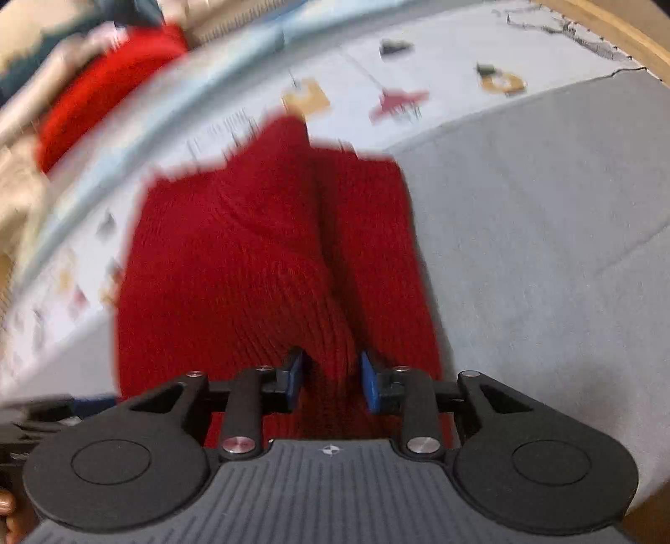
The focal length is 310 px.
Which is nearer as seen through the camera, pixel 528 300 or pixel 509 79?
pixel 528 300

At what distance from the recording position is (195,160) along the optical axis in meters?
0.45

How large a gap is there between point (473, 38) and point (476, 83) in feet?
0.50

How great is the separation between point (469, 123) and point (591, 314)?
0.22m

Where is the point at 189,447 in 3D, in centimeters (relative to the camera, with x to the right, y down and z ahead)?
(-2.9, 3.4, 5.4)

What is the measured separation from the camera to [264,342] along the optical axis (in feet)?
0.53

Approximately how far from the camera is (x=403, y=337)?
0.562ft

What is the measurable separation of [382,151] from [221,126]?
1.044 feet

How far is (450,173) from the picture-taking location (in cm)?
26.2

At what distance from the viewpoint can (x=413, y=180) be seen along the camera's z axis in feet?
0.90

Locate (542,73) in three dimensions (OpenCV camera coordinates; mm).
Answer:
(275, -272, 271)

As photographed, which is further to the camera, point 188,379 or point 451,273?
point 451,273

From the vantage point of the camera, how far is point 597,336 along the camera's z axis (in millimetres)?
160

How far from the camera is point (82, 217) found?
0.61 metres

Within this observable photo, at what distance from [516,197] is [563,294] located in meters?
0.09

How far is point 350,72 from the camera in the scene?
1.305ft

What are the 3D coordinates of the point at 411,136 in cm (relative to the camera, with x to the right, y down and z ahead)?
(8.3, -15.3, 29.8)

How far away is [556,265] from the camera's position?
0.634 ft

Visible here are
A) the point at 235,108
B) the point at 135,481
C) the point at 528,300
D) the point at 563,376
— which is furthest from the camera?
the point at 235,108

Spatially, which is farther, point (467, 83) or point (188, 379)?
point (467, 83)

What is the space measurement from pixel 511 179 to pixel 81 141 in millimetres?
1048

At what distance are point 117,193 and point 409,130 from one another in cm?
60.9

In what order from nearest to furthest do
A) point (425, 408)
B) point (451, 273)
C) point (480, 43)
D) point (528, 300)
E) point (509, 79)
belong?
point (425, 408), point (528, 300), point (451, 273), point (509, 79), point (480, 43)
